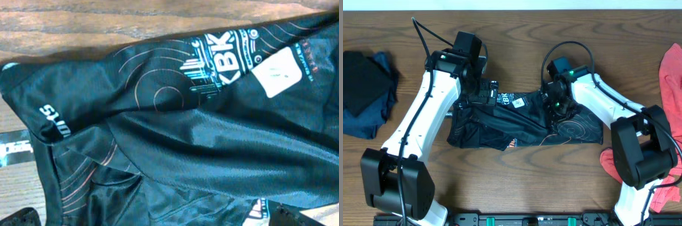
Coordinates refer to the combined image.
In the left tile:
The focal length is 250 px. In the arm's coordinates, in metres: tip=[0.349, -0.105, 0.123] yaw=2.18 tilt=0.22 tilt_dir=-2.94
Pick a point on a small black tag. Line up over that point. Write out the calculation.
Small black tag: at (8, 149)
Spot straight below the gripper: (143, 142)
Error right in the picture: about -0.120 m
Error up in the picture: about -0.014 m
Picture right, in the arm's axes = (cos(yaw), sin(yaw)) = (cos(2.18), sin(2.18)) = (-0.572, 0.820)
Picture up, in the arm's axes = (-sin(yaw), cos(yaw)) = (-0.820, -0.572)
Move = error right * picture right + error up * picture up = -0.120 * (-0.572, 0.820) + (-0.014) * (-0.820, -0.572) = (0.080, -0.090) m
New position = tip + move = (0.349, -0.105) + (0.080, -0.090) = (0.429, -0.195) m
Length of the move = sqrt(0.080^2 + (-0.090)^2) = 0.120 m
Lined up before moving (within 0.02 m)? 0.120 >= 0.02, so no
